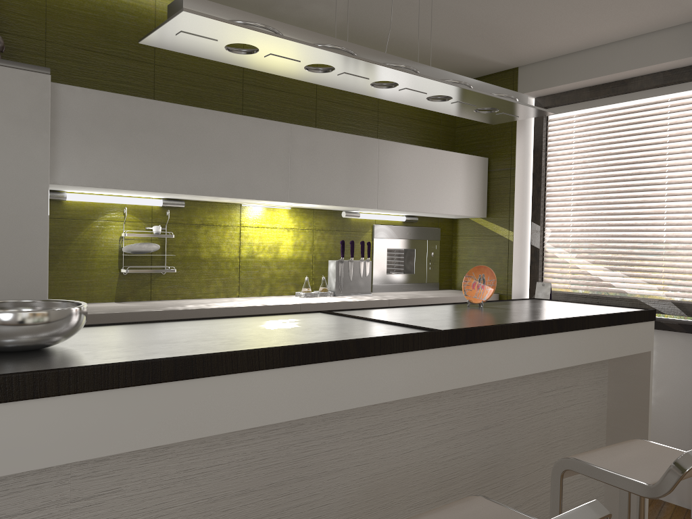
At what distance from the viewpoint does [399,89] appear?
7.34ft

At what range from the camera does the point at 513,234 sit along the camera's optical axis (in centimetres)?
419

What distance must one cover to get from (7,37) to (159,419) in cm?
224

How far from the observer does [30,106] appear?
237 centimetres

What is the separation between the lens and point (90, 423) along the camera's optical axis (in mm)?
1247

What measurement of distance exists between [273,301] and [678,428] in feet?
7.72

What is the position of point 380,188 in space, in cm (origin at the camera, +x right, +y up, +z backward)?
(22, 44, -370)

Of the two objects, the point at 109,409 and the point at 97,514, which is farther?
the point at 97,514

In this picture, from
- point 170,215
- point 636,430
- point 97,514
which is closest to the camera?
point 97,514

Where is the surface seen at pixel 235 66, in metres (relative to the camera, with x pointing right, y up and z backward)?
(-0.63, 1.10, -3.43)

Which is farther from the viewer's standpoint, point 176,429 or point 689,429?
point 689,429

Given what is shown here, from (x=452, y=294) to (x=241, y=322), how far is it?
2312 millimetres

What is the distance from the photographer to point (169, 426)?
1355mm

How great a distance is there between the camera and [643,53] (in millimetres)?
3490

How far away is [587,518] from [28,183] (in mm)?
2251

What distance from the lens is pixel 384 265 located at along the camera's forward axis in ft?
13.7

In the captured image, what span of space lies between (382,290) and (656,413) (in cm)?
182

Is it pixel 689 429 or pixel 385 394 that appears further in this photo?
pixel 689 429

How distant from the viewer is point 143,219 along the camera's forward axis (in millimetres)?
3131

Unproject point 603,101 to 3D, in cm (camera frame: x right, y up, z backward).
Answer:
(166, 102, -386)

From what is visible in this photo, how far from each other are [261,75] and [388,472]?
2430 mm

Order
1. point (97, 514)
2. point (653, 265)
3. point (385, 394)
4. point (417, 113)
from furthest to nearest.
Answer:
point (417, 113), point (653, 265), point (385, 394), point (97, 514)

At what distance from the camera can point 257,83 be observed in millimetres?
3523
